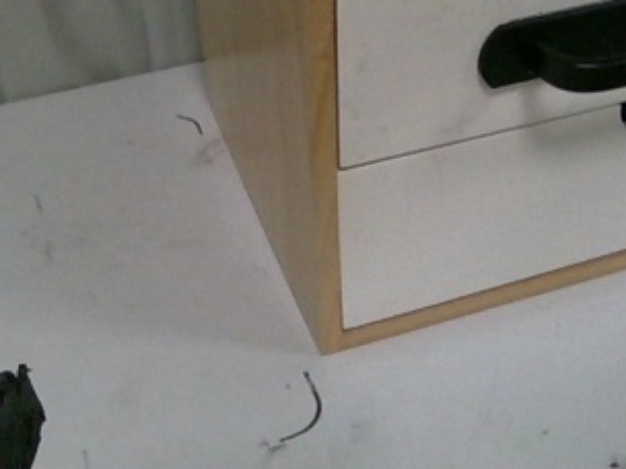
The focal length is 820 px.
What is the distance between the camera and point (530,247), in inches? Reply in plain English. The camera is 16.6 in from point (530,247).
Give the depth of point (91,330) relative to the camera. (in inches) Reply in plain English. Somewhere near 17.4 in.
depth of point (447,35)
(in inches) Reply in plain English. 12.6 in.
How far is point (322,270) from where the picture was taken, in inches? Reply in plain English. 15.0 in.
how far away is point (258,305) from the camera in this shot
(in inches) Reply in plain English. 17.8 in.
